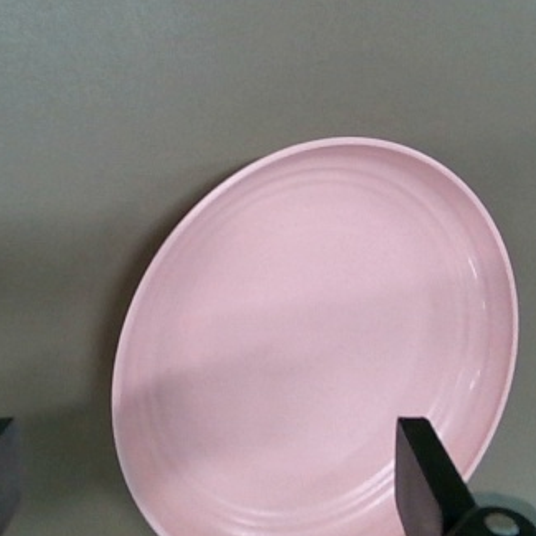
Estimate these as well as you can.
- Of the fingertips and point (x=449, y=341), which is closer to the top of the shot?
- Point (x=449, y=341).
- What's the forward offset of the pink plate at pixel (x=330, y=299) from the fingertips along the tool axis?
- About 0.132 metres.
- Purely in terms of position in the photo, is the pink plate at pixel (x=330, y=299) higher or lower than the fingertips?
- Higher.
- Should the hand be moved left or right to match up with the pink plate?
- Right.
